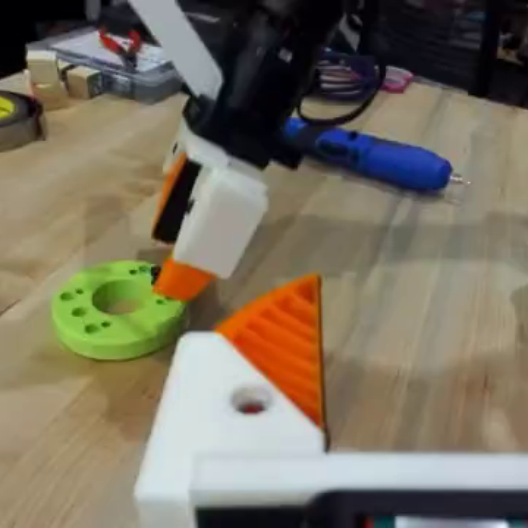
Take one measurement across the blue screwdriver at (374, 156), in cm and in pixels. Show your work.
True span ≈ 4.3 cm
Edges: (369, 177), (379, 138)
Apparent span = √((379 - 369)² + (177 - 138)²) = 40 px
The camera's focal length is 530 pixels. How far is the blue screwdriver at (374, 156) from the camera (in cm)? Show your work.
Depth = focal length × true span / apparent span = 530 × 4.3 / 40 = 57.0 cm
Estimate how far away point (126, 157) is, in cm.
57.3
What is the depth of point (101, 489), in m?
0.28
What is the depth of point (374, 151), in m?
0.58
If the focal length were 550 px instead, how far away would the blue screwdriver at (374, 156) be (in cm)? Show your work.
Depth = focal length × true span / apparent span = 550 × 4.3 / 40 = 59.1 cm
